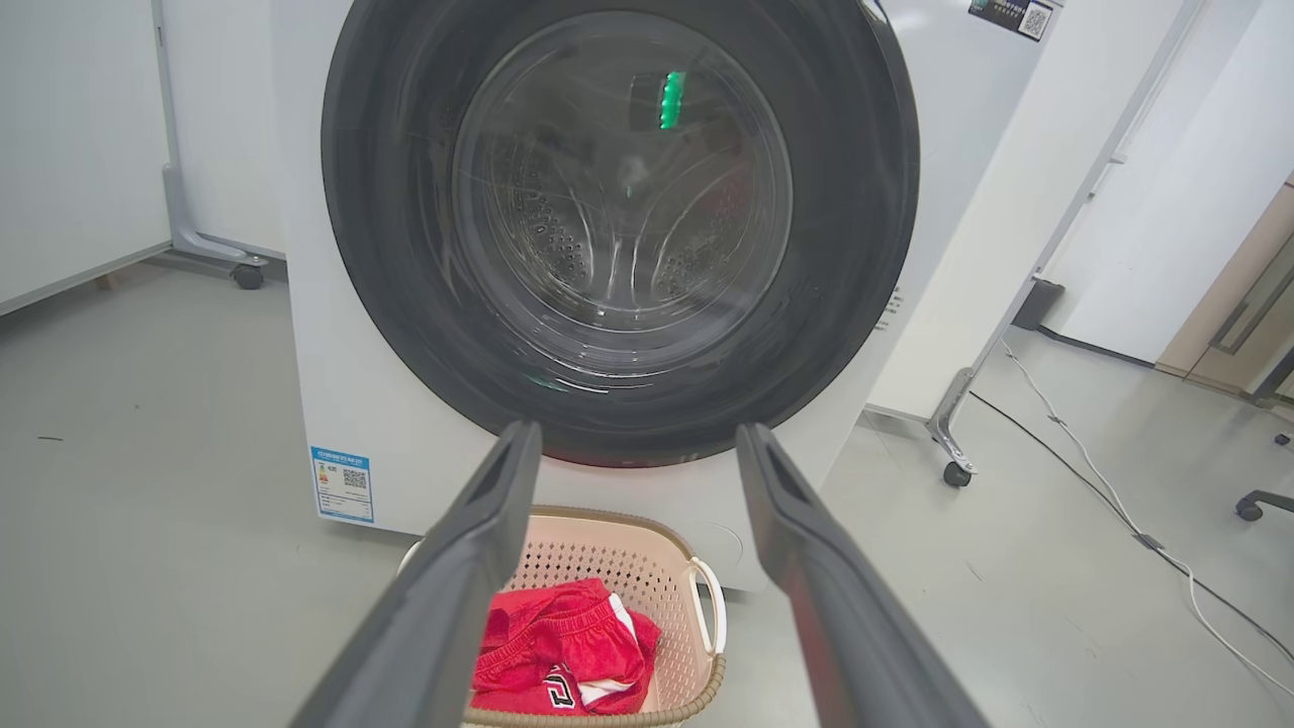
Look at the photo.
Edge to edge, how wide is the perforated steel drum?
Answer: 29.4 cm
